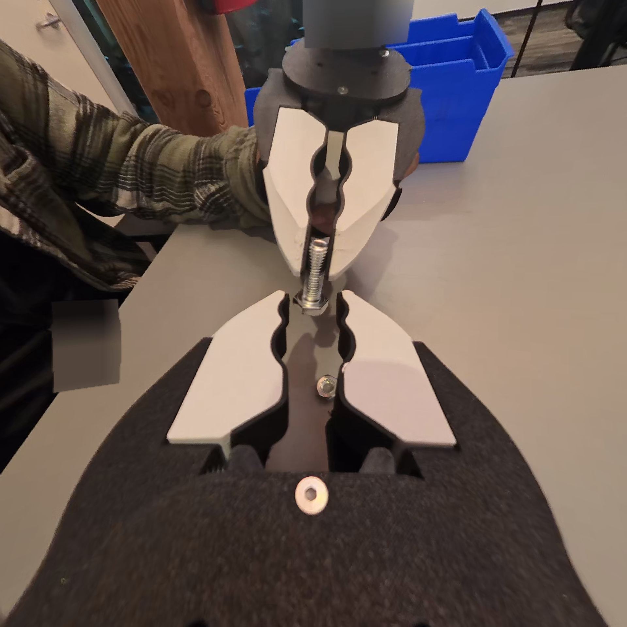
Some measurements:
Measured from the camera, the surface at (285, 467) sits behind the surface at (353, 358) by 86mm.
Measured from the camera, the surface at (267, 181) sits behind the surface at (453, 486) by 74mm.
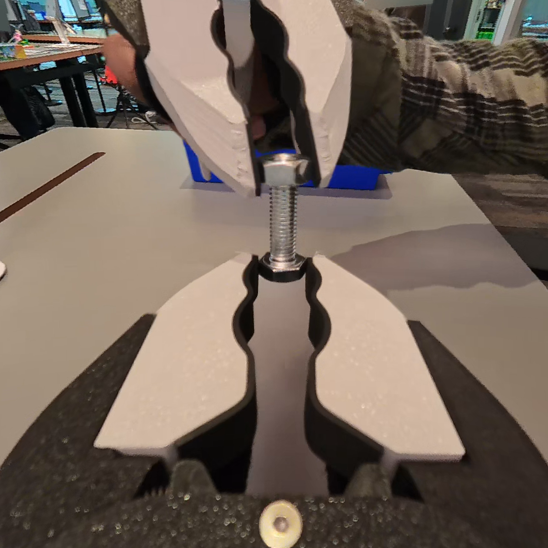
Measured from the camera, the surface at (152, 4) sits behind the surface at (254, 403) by 48mm.
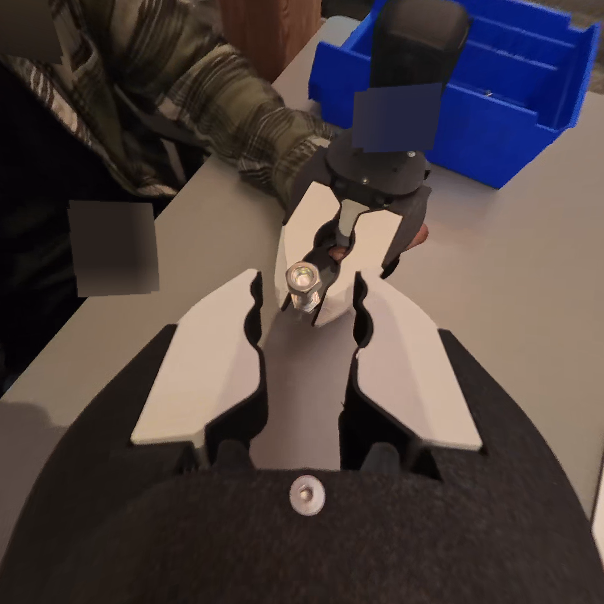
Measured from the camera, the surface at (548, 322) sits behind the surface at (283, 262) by 119mm.
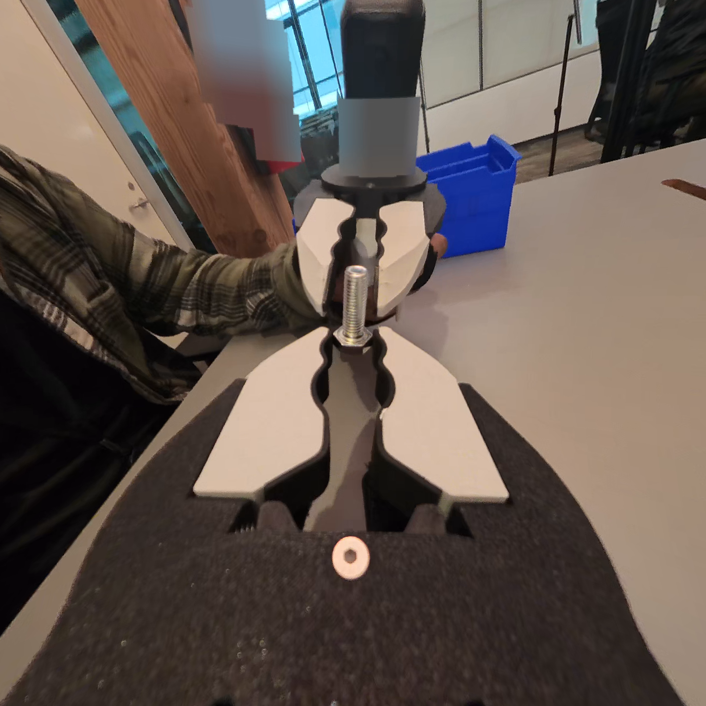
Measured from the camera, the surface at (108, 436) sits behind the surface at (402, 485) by 240mm.
